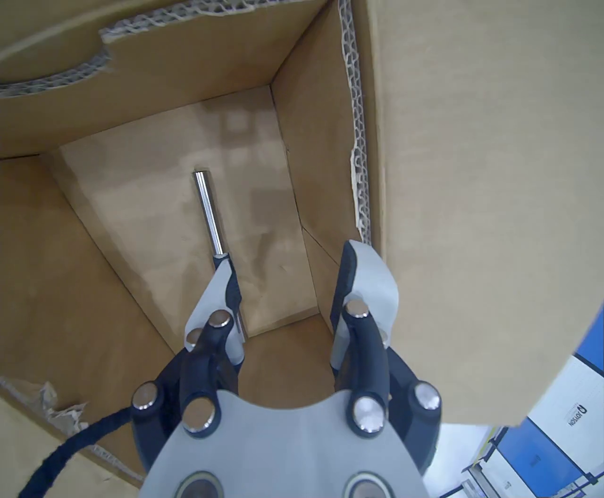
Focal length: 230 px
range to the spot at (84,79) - 8.6 cm
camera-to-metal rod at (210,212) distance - 23.3 cm
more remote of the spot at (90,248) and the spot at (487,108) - the spot at (90,248)
